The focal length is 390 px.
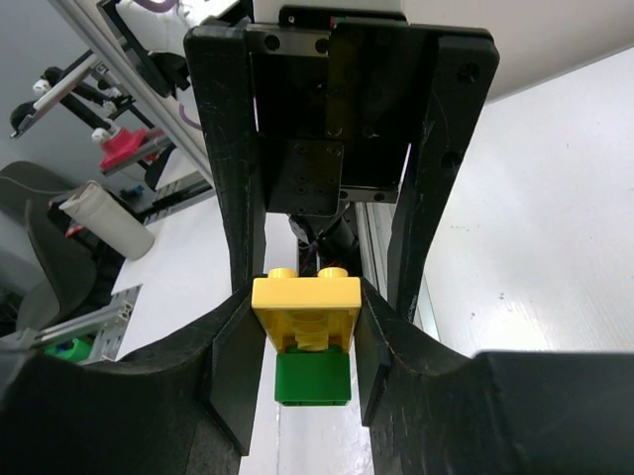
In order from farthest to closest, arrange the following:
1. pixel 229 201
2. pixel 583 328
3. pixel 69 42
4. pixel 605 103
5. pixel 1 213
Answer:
pixel 1 213 → pixel 69 42 → pixel 605 103 → pixel 583 328 → pixel 229 201

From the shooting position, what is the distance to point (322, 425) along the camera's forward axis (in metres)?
0.457

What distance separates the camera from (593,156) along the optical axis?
533 millimetres

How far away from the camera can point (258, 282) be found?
0.114m

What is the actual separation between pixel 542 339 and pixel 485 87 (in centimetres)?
36.5

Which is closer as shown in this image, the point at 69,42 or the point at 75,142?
the point at 69,42

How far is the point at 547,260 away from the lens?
46.6 cm

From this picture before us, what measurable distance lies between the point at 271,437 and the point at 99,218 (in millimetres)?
598

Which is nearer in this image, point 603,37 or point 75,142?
point 603,37

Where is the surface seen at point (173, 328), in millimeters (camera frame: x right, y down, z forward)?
(-271, 167, 691)

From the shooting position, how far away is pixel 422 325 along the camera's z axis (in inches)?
19.25

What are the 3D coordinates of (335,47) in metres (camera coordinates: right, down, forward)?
(0.004, -0.070, 0.145)

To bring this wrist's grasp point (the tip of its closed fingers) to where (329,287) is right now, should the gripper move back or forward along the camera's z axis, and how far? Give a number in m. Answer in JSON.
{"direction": "back", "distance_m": 0.036}

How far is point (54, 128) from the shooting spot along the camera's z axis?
2291 millimetres

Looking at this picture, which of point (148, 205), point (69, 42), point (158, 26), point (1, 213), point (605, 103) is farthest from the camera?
point (1, 213)

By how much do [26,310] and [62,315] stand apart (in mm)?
529

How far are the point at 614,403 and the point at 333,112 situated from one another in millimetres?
149

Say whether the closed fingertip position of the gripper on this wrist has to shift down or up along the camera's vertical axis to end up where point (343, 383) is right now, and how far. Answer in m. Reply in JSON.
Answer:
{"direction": "down", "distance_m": 0.032}

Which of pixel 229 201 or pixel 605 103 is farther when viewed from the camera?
pixel 605 103

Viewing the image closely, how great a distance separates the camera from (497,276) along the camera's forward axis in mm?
483

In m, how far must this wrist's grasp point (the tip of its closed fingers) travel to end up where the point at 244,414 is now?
0.057

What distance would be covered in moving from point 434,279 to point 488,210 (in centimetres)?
13.3

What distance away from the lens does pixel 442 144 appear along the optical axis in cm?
14.8

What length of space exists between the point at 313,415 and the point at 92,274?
1.944m

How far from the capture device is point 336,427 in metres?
0.447

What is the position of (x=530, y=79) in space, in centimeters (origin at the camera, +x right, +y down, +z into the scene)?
(38.7, -29.4, 72.8)

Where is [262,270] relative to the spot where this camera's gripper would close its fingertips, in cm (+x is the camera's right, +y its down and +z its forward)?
(-2.2, -0.3, 2.1)
